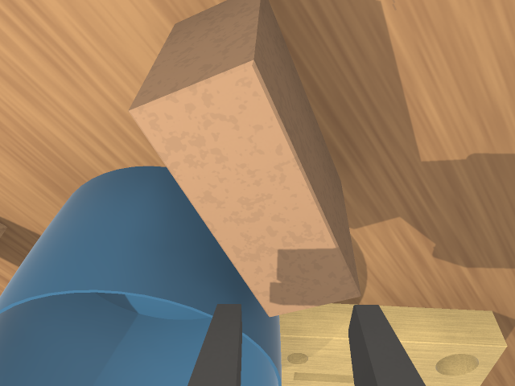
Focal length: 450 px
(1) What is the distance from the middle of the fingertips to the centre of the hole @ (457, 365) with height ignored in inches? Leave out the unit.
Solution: 6.7
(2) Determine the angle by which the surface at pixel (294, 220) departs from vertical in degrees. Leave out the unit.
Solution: 90
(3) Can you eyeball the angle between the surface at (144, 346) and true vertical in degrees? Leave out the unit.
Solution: 4
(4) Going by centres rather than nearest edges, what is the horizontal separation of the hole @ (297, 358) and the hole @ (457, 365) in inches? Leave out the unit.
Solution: 3.6
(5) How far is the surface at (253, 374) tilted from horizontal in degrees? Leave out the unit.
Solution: 88
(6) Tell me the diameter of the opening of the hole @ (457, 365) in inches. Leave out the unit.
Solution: 0.9
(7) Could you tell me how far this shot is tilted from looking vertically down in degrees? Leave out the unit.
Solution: 39
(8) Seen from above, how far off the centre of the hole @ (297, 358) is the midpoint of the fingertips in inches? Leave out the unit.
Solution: 5.3
